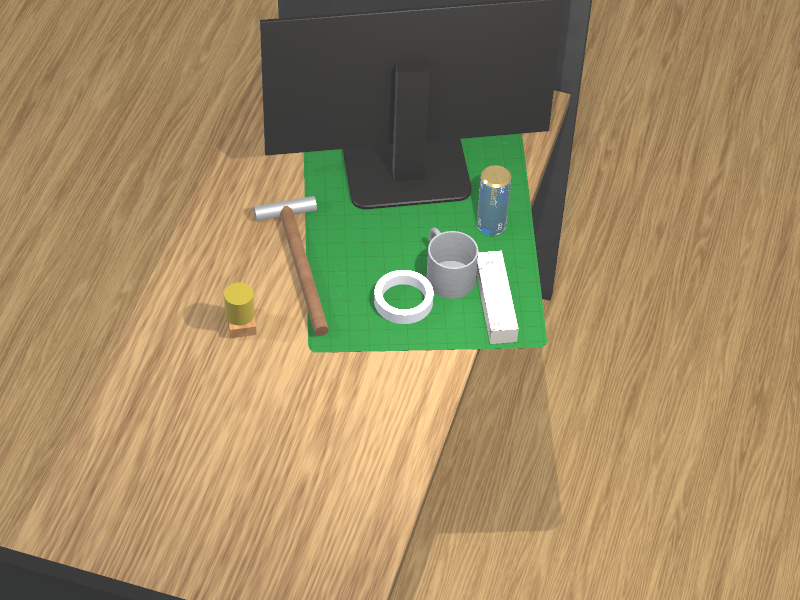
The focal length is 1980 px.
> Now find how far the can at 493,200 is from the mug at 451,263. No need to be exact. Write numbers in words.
thirteen centimetres
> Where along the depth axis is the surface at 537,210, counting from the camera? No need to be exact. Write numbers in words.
four hundred seven centimetres
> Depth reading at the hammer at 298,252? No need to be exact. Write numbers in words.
three hundred forty-six centimetres
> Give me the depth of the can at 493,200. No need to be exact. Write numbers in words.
three hundred forty-five centimetres
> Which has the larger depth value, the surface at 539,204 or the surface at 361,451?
the surface at 539,204
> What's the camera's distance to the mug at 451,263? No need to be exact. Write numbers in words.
three hundred forty-eight centimetres
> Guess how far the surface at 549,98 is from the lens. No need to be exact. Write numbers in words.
three hundred fifty-two centimetres
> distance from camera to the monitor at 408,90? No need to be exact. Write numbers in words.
three hundred forty-two centimetres
